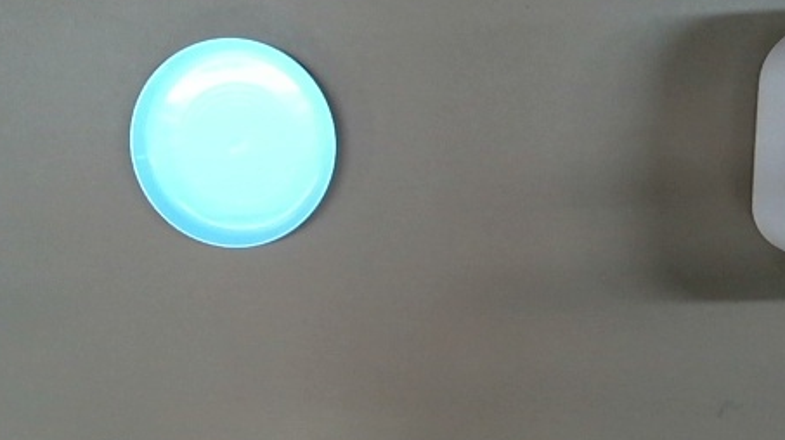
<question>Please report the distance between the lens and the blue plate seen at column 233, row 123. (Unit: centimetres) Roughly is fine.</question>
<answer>~60 cm</answer>
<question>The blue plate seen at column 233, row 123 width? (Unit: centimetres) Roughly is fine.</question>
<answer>~18 cm</answer>
